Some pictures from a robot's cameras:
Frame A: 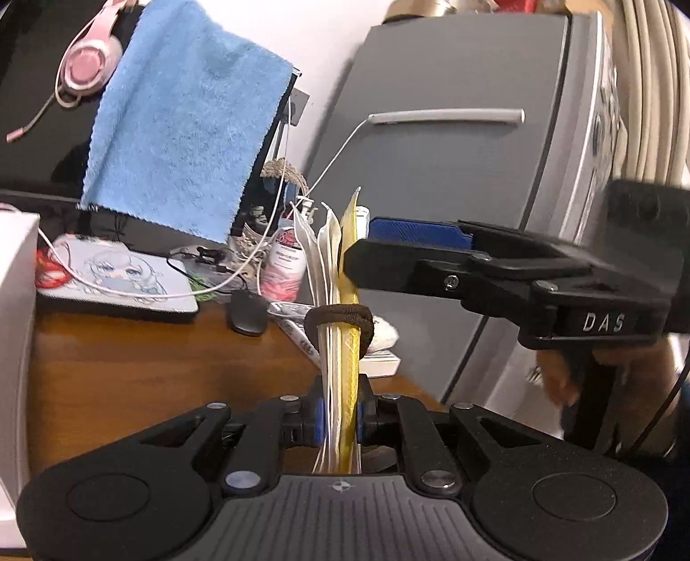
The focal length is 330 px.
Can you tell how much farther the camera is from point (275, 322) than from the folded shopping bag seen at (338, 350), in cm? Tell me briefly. About 39.4 cm further away.
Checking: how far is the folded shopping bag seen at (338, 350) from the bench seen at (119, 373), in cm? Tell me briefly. Somewhere around 25.4 cm.
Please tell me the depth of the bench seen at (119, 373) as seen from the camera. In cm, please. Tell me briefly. Maybe 25.1 cm.
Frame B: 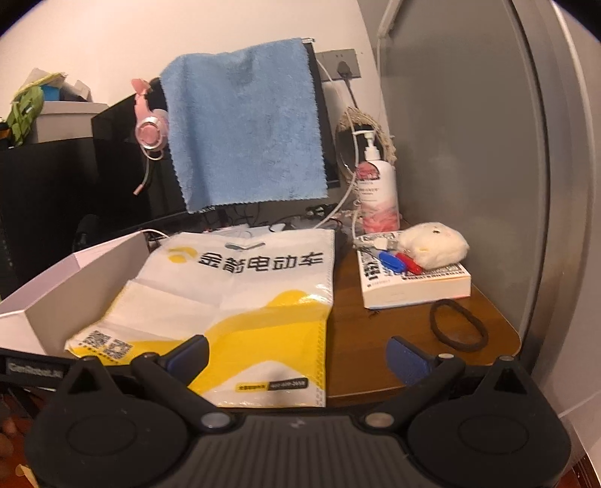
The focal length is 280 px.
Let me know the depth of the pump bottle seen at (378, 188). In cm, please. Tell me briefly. Depth: 45.4 cm.
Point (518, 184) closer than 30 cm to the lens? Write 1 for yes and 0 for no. 1
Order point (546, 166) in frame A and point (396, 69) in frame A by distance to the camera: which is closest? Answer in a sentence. The nearer one is point (546, 166) in frame A.
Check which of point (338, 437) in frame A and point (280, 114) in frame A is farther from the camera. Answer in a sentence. Point (280, 114) in frame A is further.
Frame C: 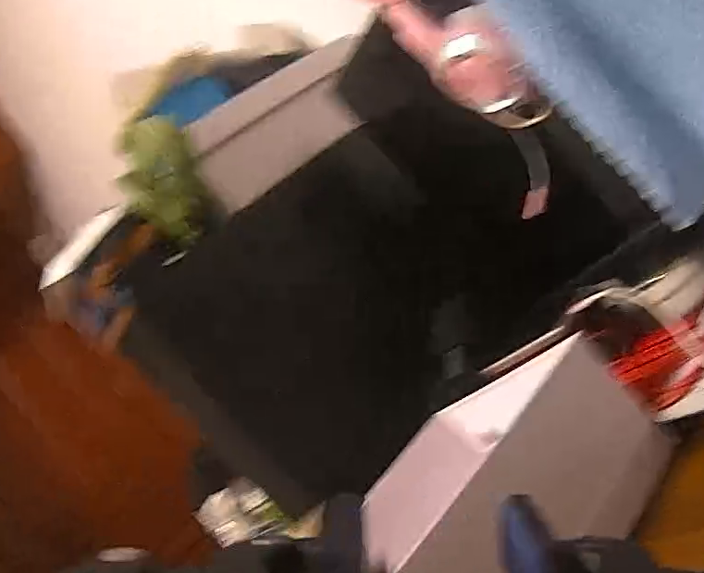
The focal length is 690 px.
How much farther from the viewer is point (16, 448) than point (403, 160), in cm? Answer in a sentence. It's 138.7 cm deeper.
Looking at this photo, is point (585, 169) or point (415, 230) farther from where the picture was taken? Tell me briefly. Point (415, 230), I'd say.
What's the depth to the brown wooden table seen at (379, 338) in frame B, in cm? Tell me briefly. About 25.1 cm from the camera.
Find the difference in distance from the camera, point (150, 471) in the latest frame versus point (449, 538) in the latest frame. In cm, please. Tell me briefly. About 189.4 cm further away.
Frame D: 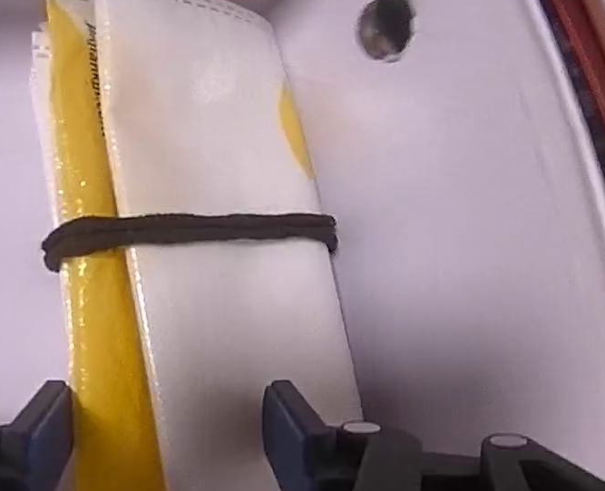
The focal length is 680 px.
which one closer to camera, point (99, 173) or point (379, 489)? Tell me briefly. Point (379, 489), by the look of it.
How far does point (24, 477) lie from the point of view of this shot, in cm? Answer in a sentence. Point (24, 477) sits about 9.3 cm away.
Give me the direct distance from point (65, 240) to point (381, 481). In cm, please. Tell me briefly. About 9.6 cm apart.
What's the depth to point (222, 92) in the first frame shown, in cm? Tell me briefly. 47.7 cm from the camera.
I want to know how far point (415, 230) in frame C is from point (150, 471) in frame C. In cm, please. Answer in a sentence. It comes to 180.8 cm.
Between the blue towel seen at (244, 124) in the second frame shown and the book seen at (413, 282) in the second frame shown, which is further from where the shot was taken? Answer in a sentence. That's the blue towel.
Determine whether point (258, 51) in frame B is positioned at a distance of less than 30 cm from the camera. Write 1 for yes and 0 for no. 0
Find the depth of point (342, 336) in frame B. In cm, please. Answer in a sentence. The camera is 26.7 cm from point (342, 336) in frame B.
